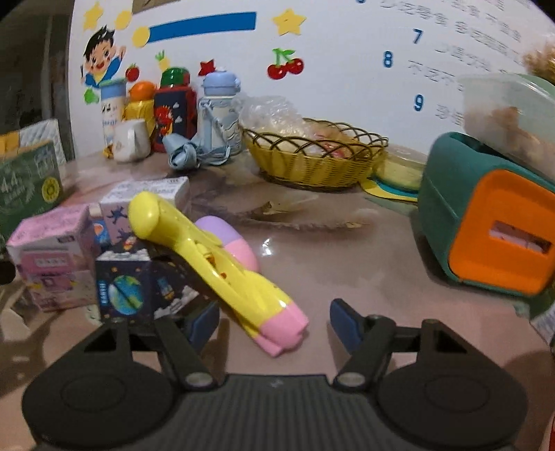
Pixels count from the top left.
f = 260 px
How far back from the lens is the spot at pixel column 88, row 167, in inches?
That's 18 in.
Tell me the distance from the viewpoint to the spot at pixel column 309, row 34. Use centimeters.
It's roughly 41 cm from the lens.
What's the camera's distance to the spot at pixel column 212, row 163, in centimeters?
Close to 45 cm.
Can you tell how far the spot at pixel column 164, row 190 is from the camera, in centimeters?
The camera is 18 cm from the spot at pixel column 164, row 190.
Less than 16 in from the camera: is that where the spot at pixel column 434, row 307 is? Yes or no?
Yes
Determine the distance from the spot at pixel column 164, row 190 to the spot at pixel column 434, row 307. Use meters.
It's about 0.25 m.
